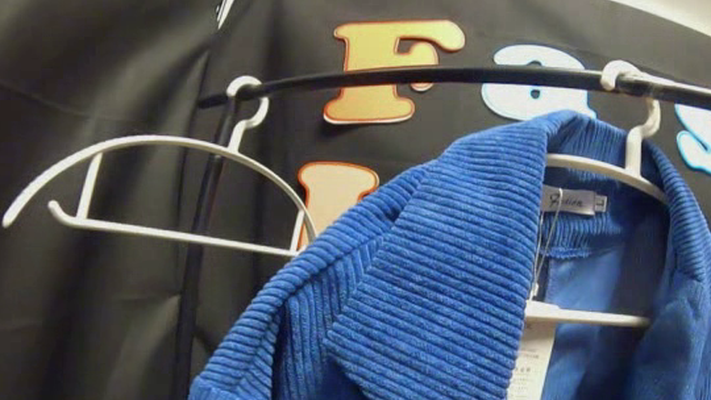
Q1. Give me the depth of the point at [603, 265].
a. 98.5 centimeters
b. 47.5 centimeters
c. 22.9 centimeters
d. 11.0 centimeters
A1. c.

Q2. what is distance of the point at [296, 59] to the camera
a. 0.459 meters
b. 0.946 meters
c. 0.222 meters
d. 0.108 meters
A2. b.

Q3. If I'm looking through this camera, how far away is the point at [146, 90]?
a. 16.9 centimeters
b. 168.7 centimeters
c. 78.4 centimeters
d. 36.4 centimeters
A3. c.

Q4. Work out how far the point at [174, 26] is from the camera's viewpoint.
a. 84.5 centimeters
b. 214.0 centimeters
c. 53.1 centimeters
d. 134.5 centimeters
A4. a.

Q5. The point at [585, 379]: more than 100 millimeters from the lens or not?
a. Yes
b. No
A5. a.

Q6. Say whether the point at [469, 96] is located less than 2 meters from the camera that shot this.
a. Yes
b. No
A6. a.

